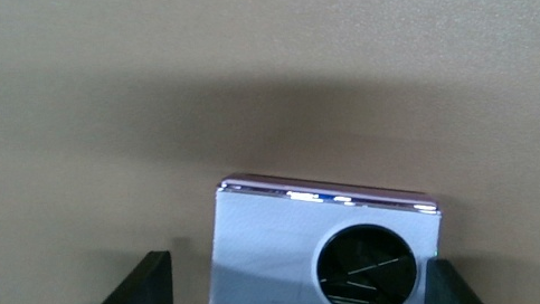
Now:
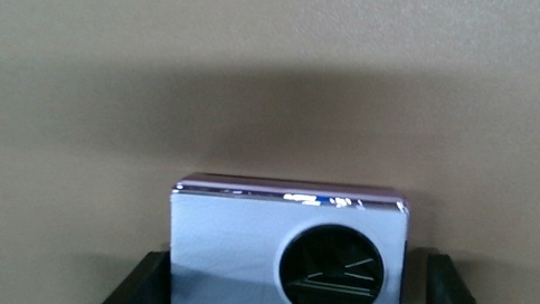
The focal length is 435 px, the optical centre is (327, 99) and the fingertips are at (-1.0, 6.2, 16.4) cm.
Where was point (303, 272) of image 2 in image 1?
[339, 270]
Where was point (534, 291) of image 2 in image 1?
out of view
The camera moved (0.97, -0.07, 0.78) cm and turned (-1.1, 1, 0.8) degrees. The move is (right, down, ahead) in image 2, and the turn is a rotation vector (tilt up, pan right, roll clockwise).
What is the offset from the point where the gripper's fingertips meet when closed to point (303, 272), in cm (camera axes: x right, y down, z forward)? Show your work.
Match in image 1: (339, 270)
Lens distortion: small
Without the rotation = (339, 270) rotated by (1.1, -1, -0.8) degrees = (334, 260)
Shift in x = 334 − 303 = 31 px
Pixels from centre = 334 − 327 = 7 px
Depth = (focal length × move right − pixels from centre × move ahead) / shift = (435 × 0.97 − 7 × 0.78) / 31 = (421.95 − 5.46) / 31 = 416.49 / 31 = 13.4 cm
Right of the camera = (x − centre x) × depth / focal length = (303 − 327) × 13.4 / 435 = -0.7 cm
Down from the camera = (y − centre y) × depth / focal length = (272 − 99) × 13.4 / 435 = 5.3 cm
Offset = (right, down, depth) − fingertips = (-0.7, 5.3, 13.4) − (-1.0, 6.2, 16.4) = (0.3, -0.9, -3.0) cm
Would the fingertips close on that exact spot? maybe
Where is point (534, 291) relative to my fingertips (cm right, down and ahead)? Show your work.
Match in image 1: out of view, so can't triangulate
Depth by eye ≈ 14.4 cm
Right of the camera = (x − centre x) × depth / focal length = (534 − 327) × 14.4 / 435 = 6.9 cm
Down from the camera = (y − centre y) × depth / focal length = (291 − 99) × 14.4 / 435 = 6.4 cm
Offset = (right, down, depth) − fingertips = (6.9, 6.4, 14.4) − (-1.0, 6.2, 16.4) = (7.9, 0.2, -2.0) cm
Would the fingertips close on that exact spot? no
